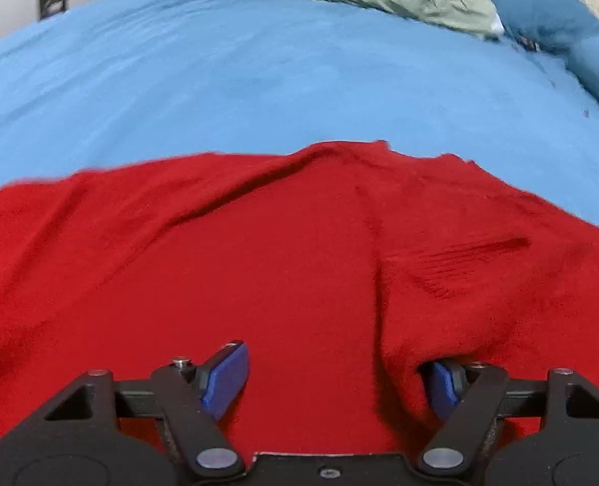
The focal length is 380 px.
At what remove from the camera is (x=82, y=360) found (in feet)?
0.44

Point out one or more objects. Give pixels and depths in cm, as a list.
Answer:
- blue bed sheet [283,76]: 38.5 cm
- red garment [283,264]: 18.8 cm

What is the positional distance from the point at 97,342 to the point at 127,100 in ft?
0.82

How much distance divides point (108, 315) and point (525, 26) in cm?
134.3

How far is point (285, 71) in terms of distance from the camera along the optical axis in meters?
0.40

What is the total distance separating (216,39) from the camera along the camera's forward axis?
1.508 feet

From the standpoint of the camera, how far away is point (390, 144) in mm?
303

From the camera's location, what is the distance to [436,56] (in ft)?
1.89

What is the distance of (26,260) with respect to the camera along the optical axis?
0.16m

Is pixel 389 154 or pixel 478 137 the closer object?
pixel 389 154

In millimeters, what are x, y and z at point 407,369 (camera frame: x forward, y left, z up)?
(131, -39, -46)

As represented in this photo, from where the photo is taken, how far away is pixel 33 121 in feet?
0.88

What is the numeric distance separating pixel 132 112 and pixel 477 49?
0.74 meters

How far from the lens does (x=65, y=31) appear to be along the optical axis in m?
0.45

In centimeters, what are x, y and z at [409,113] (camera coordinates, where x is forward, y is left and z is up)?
(36.3, -11.0, 13.4)

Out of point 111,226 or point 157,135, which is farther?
point 157,135

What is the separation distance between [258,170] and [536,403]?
0.20m

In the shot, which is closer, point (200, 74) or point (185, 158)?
point (185, 158)
